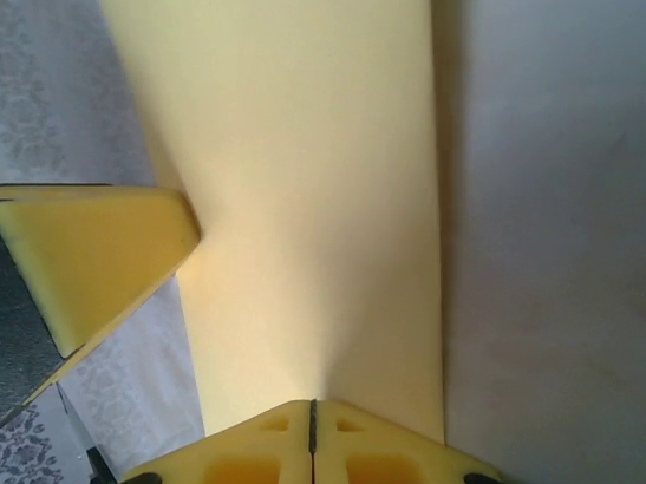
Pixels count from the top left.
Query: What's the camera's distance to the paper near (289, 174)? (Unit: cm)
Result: 8.0cm
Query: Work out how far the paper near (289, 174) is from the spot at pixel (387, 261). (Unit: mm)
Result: 24mm
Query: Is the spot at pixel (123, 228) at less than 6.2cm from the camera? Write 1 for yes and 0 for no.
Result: 0
